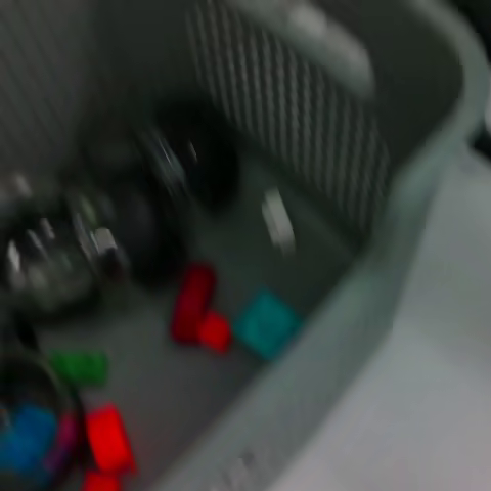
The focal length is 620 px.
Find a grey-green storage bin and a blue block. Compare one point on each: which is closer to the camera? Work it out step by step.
Grey-green storage bin: at (351, 99), depth ~ 31.9 cm
Blue block: at (269, 324), depth ~ 37.6 cm
Compare the depths: 31.9 < 37.6
Answer: grey-green storage bin
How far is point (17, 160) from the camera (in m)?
0.40
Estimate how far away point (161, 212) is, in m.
0.36
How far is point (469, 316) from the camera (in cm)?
39.2
